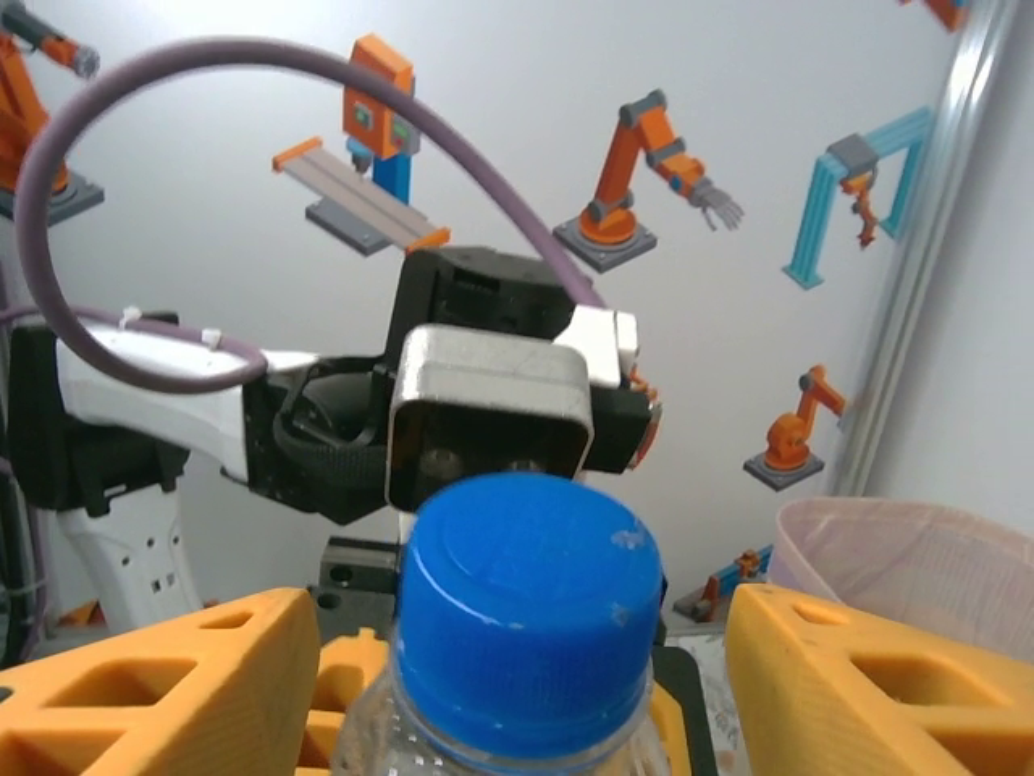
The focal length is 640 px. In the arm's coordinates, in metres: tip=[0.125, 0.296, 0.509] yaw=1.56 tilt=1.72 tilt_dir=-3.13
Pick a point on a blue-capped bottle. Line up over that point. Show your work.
Blue-capped bottle: at (519, 671)
Where the gripper would land: (522, 618)
Offset right in the image ≈ -0.002 m
Offset up in the image ≈ -0.026 m
Image right, in the arm's axes = (cos(yaw), sin(yaw)) = (cos(1.56), sin(1.56)) = (0.011, 1.000)
Image up, in the arm's axes = (-sin(yaw), cos(yaw)) = (-1.000, 0.011)
Move = offset right × image right + offset up × image up = -0.002 × (0.011, 1.000) + (-0.026) × (-1.000, 0.011) = (0.026, -0.002) m
New position = tip + move = (0.125, 0.296) + (0.026, -0.002) = (0.151, 0.294) m
Length of the move = √(0.026² + (-0.002)²) = 0.026 m
Lined up to begin with (within 0.02 m)? 0.026 ≥ 0.02, so no
